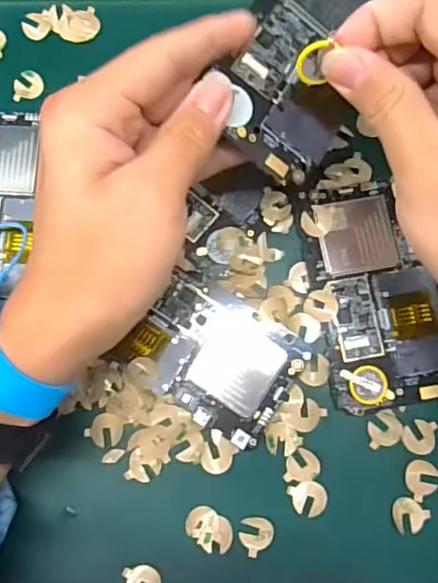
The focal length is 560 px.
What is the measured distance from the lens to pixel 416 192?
20.5cm

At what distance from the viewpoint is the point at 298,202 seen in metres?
0.32

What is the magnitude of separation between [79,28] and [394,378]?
0.919ft

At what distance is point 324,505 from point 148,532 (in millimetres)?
93

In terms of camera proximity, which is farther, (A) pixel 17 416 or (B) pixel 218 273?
(B) pixel 218 273

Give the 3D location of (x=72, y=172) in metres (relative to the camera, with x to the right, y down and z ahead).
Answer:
(-0.054, -0.044, 0.204)

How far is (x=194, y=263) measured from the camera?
31.6 cm

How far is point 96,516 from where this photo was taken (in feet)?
1.00

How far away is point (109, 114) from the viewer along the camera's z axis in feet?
0.68

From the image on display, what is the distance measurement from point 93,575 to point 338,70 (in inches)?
10.87

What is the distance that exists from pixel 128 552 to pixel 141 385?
0.281ft

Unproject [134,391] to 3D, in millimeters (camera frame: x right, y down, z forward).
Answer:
(-46, 54, 308)

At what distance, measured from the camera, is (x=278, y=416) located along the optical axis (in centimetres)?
30.6

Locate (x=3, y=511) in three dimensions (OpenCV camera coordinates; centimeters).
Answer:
(-10.5, 10.7, 28.0)

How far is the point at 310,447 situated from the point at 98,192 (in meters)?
0.18

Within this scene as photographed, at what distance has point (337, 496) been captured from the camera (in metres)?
0.30

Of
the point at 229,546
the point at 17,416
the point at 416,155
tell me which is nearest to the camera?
the point at 416,155

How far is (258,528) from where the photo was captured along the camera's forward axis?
11.86 inches

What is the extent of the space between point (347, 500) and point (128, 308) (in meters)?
0.17

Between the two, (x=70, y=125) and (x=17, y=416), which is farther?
(x=17, y=416)

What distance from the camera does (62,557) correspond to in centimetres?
30.6

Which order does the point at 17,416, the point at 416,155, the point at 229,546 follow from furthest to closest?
the point at 229,546 → the point at 17,416 → the point at 416,155

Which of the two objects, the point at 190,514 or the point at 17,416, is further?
the point at 190,514
